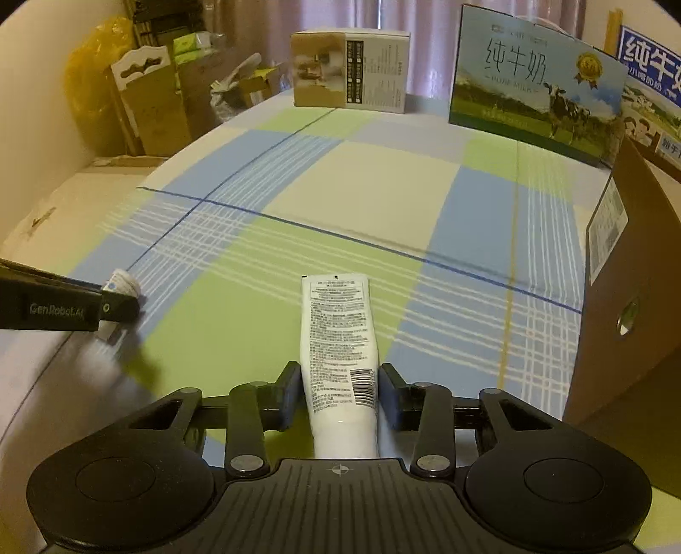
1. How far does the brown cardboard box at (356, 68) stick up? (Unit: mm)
~129 mm
